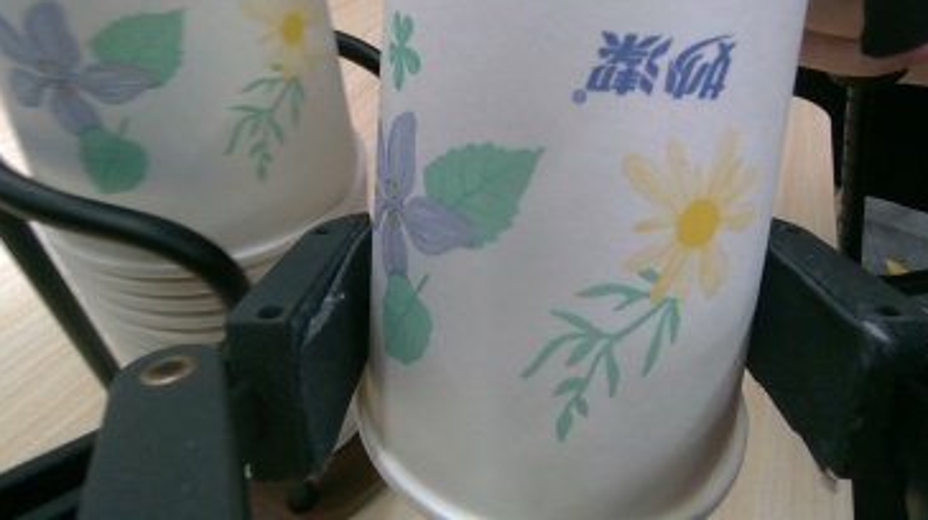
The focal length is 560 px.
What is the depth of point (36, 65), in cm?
8.6
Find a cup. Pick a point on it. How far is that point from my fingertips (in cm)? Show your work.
Where the fingertips would meet: at (544, 251), depth ≈ 11.4 cm
Cup: at (569, 225), depth ≈ 5.4 cm
Ahead = object depth - fingertip depth = 5.4 - 11.4 = -6.0 cm
Right of the fingertips ≈ -0.3 cm
Down from the fingertips ≈ -0.6 cm
Straight-line distance = √(ahead² + right² + down²) = √((-6.0)² + (-0.3)² + (-0.6)²) = 6.0 cm
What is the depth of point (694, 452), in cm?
6.7
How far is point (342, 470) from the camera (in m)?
0.181
